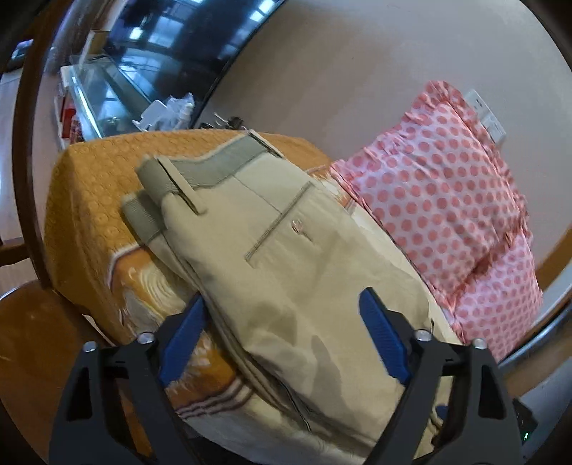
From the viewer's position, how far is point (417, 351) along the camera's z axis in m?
0.063

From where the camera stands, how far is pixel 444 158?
418 millimetres

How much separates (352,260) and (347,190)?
1.010ft

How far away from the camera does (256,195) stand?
19.1cm

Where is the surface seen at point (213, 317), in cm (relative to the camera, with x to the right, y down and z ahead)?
(-3.9, 4.5, 10.7)

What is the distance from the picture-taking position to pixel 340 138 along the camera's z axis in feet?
1.964

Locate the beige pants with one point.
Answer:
(286, 258)

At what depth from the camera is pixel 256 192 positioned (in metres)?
0.192

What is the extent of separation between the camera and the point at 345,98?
549 millimetres

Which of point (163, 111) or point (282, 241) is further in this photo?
point (163, 111)

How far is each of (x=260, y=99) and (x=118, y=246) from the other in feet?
2.317

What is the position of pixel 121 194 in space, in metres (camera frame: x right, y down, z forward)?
(-0.115, -0.027, 0.122)

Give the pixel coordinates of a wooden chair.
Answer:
(25, 179)

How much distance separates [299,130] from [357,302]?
59.5 cm

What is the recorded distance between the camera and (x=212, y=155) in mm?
194

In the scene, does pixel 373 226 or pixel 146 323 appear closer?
pixel 146 323

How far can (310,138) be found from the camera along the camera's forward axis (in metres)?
0.634

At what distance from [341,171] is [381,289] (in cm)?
38.5

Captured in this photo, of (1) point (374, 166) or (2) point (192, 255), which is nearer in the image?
(2) point (192, 255)
